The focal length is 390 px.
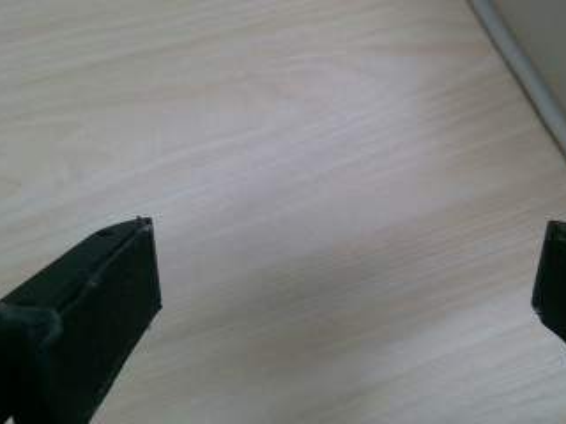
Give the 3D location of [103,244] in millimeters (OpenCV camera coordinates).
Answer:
(-35, 6, 78)

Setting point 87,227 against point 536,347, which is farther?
point 87,227

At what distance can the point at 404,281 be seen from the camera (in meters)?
0.16

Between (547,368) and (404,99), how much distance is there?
136 mm

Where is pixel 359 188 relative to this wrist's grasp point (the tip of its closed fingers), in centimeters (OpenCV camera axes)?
(1.8, -1.3, 6.6)

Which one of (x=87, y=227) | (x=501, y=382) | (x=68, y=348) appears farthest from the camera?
(x=87, y=227)

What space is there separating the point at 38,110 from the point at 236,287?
0.430 feet

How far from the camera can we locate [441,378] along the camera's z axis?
151 millimetres

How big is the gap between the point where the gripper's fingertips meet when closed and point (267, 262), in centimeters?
6.6

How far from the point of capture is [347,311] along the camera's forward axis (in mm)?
161

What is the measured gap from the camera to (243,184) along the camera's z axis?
0.589ft

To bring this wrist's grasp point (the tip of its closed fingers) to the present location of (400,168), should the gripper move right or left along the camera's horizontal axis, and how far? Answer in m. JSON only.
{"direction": "right", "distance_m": 0.038}

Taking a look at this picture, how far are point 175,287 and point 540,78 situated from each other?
7.82 inches

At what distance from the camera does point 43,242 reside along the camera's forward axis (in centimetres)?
17.6

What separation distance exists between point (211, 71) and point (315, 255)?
107mm

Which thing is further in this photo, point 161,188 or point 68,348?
point 161,188

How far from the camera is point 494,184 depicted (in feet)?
0.57

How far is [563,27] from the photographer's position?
0.515 feet

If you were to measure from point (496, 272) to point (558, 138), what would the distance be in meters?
0.07

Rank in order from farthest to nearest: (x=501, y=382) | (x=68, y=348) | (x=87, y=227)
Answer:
(x=87, y=227), (x=501, y=382), (x=68, y=348)

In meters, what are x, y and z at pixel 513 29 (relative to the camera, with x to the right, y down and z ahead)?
(0.118, -0.093, 0.186)

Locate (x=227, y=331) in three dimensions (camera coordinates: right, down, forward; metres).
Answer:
(-0.023, 0.050, 0.161)

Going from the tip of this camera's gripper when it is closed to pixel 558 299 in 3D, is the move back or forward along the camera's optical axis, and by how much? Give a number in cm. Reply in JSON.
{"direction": "back", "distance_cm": 3.4}

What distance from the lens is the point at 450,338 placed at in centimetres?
15.6

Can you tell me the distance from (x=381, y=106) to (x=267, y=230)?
0.08 metres

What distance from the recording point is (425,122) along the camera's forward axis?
0.604 feet

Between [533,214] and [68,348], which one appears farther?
[533,214]
